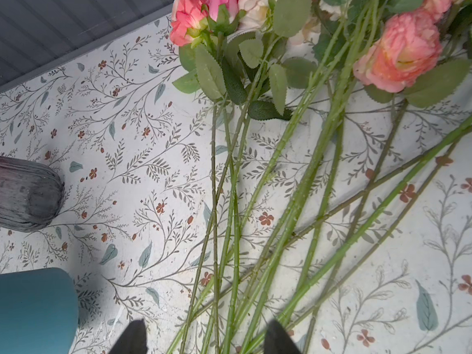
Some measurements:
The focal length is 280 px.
Operator: Assuming grippers parked at each side edge of the image and the closer one picks things up, will the left gripper pick up the pink bloom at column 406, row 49?
Robot: no
Operator: Starting at the middle of the photo, does the path to the pink bloom head away from or towards the left border?
Robot: away from
